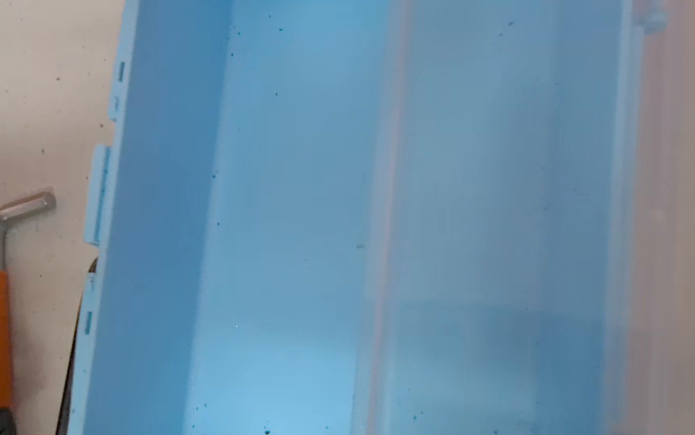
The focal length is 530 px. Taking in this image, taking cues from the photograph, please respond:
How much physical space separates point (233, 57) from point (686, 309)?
205 millimetres

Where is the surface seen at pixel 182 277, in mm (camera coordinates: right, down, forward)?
(-71, 24, 219)

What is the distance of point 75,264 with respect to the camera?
0.814 ft

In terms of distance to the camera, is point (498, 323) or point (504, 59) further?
point (504, 59)

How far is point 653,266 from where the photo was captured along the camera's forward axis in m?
0.21

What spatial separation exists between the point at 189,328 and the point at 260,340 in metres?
0.03

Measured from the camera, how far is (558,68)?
0.22m

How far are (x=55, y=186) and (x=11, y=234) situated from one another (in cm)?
3.4

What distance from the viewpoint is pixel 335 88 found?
0.785 ft

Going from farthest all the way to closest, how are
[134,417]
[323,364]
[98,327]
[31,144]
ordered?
1. [31,144]
2. [323,364]
3. [134,417]
4. [98,327]

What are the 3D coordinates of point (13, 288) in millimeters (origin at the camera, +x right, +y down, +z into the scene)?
(-173, 34, 252)

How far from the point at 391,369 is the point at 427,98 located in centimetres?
10.5

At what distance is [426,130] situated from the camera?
0.23 meters

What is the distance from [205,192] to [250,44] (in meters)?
0.07

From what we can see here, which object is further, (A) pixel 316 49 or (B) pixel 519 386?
(A) pixel 316 49

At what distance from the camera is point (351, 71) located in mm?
240

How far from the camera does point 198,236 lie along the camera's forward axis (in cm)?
23.0

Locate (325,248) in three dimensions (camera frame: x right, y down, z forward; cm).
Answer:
(-1.1, 1.3, 22.5)

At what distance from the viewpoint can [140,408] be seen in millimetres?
193

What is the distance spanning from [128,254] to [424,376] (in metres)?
0.12

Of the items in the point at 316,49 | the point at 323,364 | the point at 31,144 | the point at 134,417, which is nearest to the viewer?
the point at 134,417

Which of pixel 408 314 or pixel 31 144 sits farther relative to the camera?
pixel 31 144

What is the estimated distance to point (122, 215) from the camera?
0.18 m
